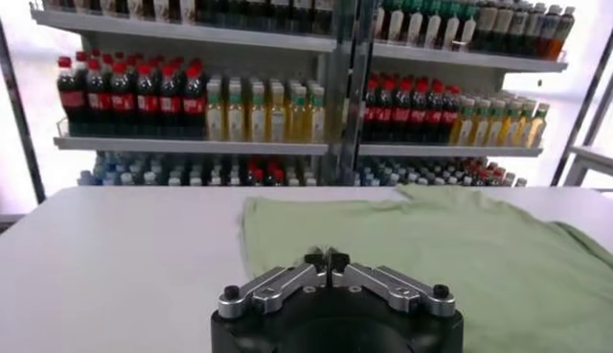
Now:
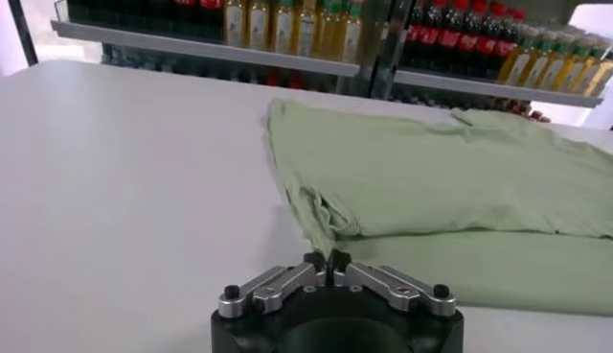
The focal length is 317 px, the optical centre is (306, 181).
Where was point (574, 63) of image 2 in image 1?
[510, 123]
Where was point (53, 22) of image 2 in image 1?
[55, 138]
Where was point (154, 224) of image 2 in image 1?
[161, 331]
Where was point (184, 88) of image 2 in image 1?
[176, 200]
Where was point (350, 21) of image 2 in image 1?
[314, 110]
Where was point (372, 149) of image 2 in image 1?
[332, 237]
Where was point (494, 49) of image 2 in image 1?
[441, 119]
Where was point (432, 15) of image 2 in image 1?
[384, 97]
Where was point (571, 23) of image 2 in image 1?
[503, 88]
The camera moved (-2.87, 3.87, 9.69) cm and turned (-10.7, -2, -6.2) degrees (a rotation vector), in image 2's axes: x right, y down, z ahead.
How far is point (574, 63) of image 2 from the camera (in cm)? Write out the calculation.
In image 1: (510, 123)
Lens distortion: small
Without the rotation = (510, 123) rotated by (10.7, 2, 6.2) degrees = (545, 82)
Parallax in x = 545 − 574 = -29 px
Pixels from centre = 545 − 306 = 239 px
Depth = (focal length × move right − pixels from centre × move ahead) / parallax = (317 × (-2.87) − 239 × 9.69) / (-29) = (-909.79 − 2315.91) / (-29) = -3225.7 / (-29) = 111.2 cm
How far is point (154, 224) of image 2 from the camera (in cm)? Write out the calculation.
In image 1: (161, 331)
Lens distortion: small
Without the rotation = (161, 331) rotated by (10.7, 2, 6.2) degrees = (171, 248)
Parallax in y = 248 − 224 = 24 px
Pixels from centre = 248 − 181 = 67 px
Depth = (focal length × move down − pixels from centre × move ahead) / parallax = (317 × 3.87 − 67 × 9.69) / 24 = (1226.79 − 649.23) / 24 = 577.56 / 24 = 24.1 cm
